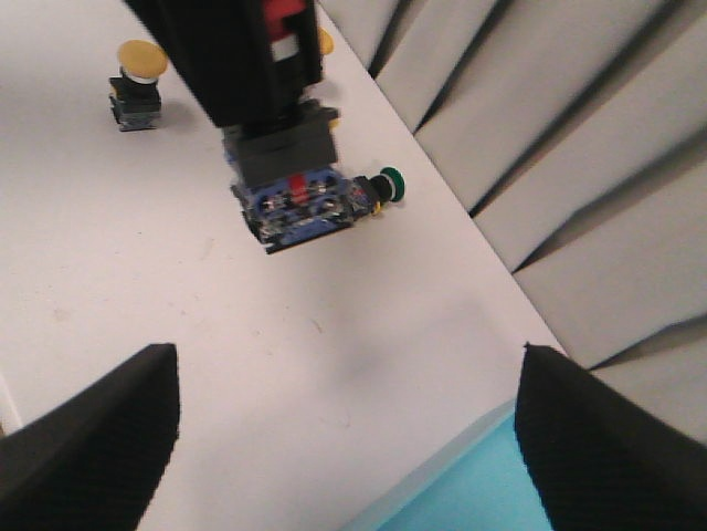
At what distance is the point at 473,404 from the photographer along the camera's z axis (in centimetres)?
51.3

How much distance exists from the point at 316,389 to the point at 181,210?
194mm

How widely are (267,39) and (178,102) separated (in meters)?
0.412

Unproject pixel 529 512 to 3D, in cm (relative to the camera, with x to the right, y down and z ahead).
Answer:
(15.5, 22.4, 47.4)

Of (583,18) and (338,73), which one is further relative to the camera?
(338,73)

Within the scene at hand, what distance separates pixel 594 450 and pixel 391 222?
50.0 centimetres

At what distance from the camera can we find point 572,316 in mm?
573

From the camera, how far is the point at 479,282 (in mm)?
595

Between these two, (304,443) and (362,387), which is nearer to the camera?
(304,443)

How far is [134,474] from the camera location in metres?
0.095

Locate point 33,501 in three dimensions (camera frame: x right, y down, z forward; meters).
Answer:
(-0.037, 0.029, 0.065)

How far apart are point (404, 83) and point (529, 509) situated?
0.469 metres

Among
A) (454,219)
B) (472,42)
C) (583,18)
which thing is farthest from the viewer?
(454,219)

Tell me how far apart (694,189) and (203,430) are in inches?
16.58

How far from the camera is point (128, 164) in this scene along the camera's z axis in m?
0.476

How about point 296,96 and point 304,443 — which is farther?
point 304,443

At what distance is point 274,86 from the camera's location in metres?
0.168

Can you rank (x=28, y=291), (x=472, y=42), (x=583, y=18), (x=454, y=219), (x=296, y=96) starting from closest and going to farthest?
(x=296, y=96), (x=28, y=291), (x=583, y=18), (x=472, y=42), (x=454, y=219)

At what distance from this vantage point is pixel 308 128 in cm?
18.7

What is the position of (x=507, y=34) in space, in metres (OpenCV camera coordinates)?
(0.157, -0.217, 0.546)

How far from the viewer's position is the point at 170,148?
1.652ft

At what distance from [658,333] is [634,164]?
0.538 ft

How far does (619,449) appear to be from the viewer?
8.0 centimetres
